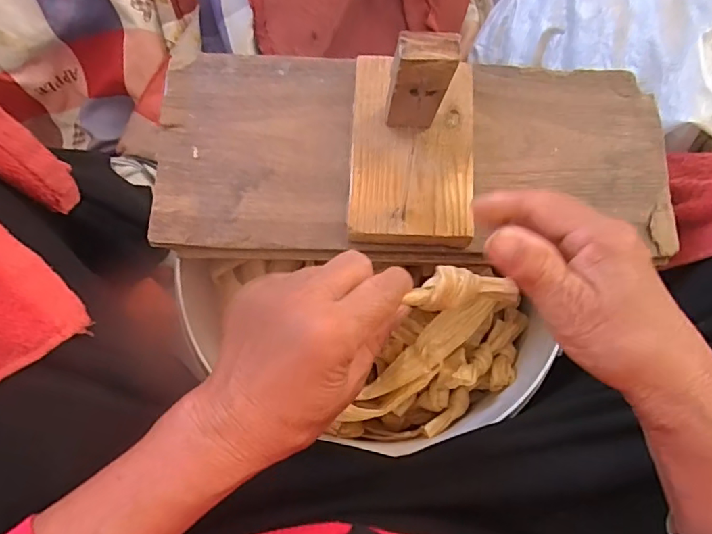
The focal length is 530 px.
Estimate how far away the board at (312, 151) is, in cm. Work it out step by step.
Endpoints: (158, 154), (666, 171)
Actual span ≈ 33.5 cm
Span in pixels = sqrt((666 - 158)^2 + (171 - 154)^2) = 508 px
Depth = focal length * actual span / span in pixels = 530 * 33.5 / 508 = 35.0 cm
